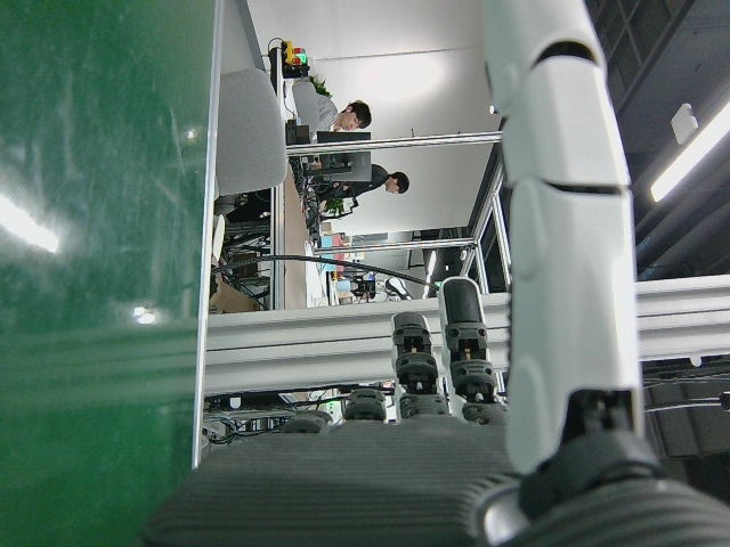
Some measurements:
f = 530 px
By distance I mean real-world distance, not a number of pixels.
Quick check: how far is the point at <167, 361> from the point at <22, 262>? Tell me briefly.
~11.4 cm
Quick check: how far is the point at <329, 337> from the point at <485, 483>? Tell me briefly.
~35.3 cm
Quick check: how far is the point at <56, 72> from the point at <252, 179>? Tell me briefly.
~170.1 cm
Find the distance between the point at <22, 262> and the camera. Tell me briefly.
Its depth is about 15.5 cm.
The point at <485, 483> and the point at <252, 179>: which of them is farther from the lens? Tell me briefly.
Probably the point at <252, 179>.
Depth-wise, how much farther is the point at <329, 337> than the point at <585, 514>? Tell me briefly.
Around 36.9 cm, I think.
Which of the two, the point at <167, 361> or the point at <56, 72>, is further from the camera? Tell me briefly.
The point at <167, 361> sits farther back.
